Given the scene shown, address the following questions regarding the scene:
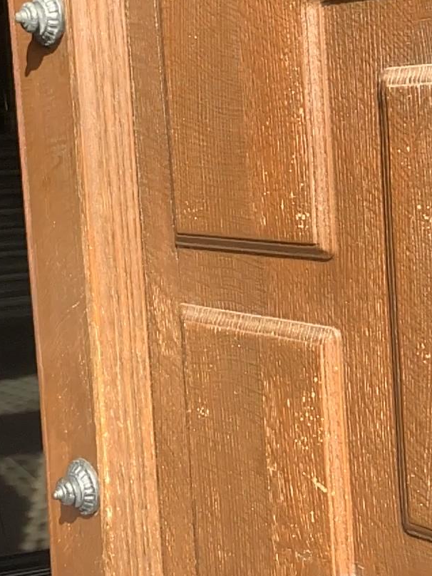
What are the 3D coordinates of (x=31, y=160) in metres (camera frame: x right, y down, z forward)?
(-0.21, -0.14, 1.26)

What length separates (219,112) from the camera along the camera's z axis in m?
1.03

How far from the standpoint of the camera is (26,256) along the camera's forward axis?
1.28 meters

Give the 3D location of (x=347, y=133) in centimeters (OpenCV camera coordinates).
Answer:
(11, -13, 93)

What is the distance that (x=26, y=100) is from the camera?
1.24m

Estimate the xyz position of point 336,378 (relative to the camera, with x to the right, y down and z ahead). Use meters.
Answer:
(0.10, 0.08, 0.99)

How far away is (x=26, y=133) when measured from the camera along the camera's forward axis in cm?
125

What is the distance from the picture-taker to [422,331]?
90 centimetres

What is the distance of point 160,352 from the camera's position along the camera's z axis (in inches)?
45.8

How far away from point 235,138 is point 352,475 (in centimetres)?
31

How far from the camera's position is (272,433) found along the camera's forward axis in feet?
3.44

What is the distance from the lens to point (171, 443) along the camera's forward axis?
46.3 inches

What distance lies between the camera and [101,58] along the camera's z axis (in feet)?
3.74
